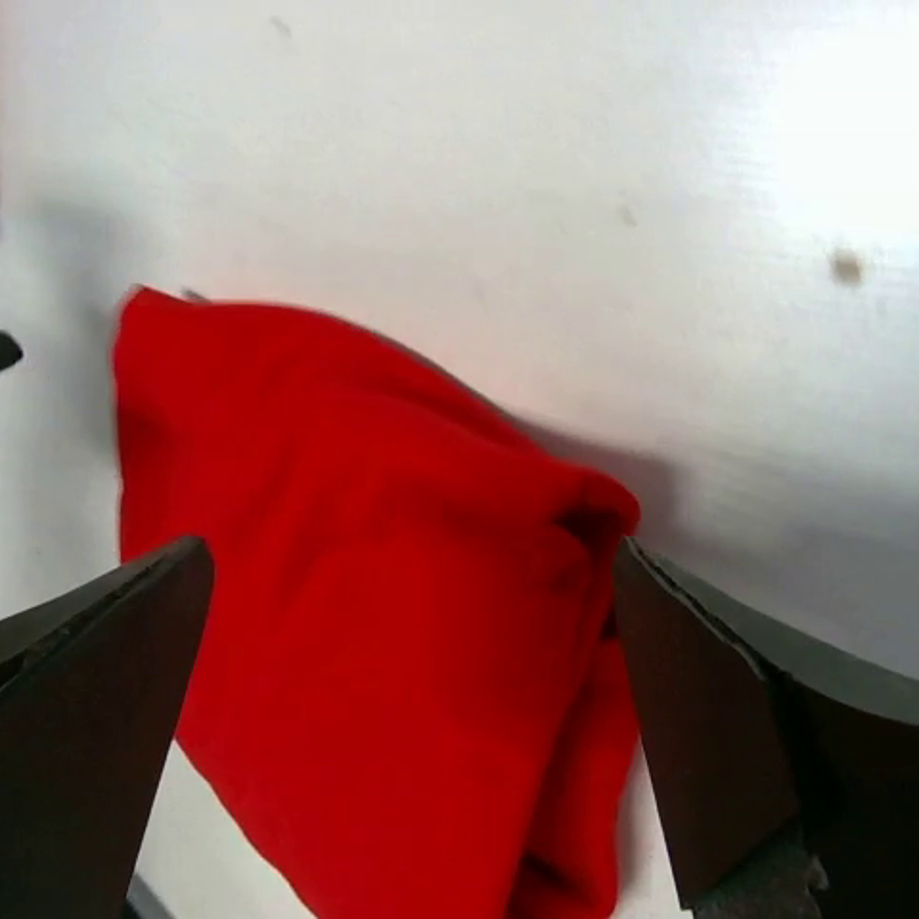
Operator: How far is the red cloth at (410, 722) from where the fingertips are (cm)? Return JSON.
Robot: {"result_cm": 12.9}
